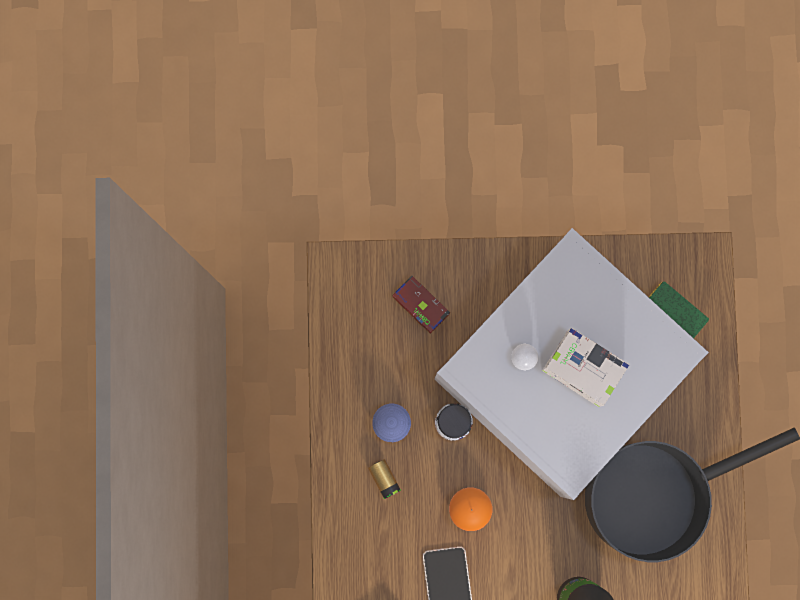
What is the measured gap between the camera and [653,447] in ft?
8.456

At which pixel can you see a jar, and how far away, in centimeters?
(453,421), 249.1 centimeters

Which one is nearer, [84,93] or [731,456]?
[731,456]

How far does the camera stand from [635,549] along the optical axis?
2.559 meters

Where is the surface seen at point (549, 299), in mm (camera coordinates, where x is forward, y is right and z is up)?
(2410, 243, 1)

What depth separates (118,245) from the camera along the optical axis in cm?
209.9

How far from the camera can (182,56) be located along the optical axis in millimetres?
3450

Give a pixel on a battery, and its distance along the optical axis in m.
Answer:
(384, 479), 2.543 m

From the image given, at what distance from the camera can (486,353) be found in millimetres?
2401

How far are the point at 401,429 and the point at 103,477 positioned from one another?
0.660 metres

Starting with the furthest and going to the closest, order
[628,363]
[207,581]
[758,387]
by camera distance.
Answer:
[758,387] > [207,581] > [628,363]

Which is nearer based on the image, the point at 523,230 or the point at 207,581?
the point at 207,581

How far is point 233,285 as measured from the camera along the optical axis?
339.3 cm

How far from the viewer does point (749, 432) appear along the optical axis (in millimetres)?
3357

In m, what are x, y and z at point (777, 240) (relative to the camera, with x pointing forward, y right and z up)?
(3.403, 0.867, 0.137)

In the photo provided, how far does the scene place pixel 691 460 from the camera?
247.3cm

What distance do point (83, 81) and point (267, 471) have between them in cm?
100.1

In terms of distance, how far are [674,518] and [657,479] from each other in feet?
0.239

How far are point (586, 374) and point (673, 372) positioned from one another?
0.162 m
